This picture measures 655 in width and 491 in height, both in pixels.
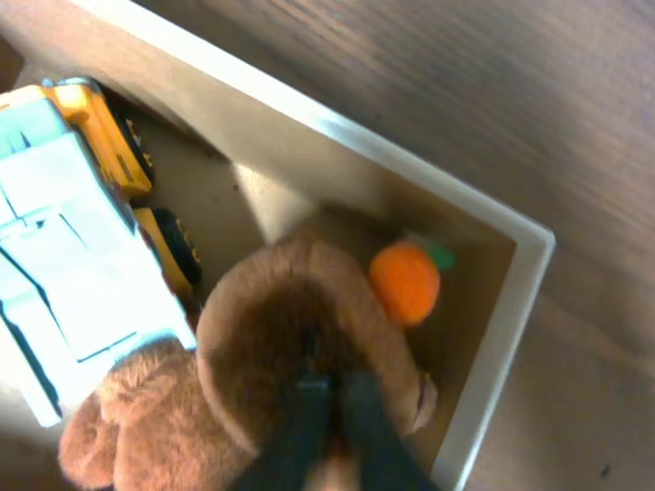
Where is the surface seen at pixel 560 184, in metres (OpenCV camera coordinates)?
(0.127, -0.033, 0.239)

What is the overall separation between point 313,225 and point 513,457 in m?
0.160

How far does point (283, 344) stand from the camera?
0.108 meters

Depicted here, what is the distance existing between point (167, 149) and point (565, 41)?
0.220 metres

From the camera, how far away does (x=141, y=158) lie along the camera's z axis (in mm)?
162

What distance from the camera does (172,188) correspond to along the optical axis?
193mm

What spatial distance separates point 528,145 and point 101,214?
21.0 centimetres

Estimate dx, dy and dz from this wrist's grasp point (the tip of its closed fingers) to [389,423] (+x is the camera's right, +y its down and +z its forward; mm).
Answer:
(9, -7, -26)

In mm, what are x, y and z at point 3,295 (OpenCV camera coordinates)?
(-88, 14, 121)

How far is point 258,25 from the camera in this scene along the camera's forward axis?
203 millimetres

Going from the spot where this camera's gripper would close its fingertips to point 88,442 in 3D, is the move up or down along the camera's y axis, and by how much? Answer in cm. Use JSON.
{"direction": "down", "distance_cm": 2.2}

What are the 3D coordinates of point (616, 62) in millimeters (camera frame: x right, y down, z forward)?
(166, -106, 250)

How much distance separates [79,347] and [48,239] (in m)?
0.032

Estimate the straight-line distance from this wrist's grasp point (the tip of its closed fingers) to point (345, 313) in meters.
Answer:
0.023

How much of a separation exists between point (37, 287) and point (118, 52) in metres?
0.068

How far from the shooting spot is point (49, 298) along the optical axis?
0.413 feet

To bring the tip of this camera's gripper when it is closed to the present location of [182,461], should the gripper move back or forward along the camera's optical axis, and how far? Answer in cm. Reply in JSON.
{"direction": "forward", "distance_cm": 2.0}

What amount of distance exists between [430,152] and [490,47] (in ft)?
0.222

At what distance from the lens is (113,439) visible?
126mm

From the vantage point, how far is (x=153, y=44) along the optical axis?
0.102 meters

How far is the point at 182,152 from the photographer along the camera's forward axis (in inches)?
7.63

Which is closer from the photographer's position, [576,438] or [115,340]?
[115,340]

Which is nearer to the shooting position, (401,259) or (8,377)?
(401,259)

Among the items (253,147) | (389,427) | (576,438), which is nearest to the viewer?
(389,427)

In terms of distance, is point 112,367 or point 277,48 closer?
point 112,367

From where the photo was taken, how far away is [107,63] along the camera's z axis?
0.133 m

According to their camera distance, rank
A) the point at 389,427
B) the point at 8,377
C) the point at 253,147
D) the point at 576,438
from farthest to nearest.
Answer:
the point at 576,438 → the point at 8,377 → the point at 253,147 → the point at 389,427
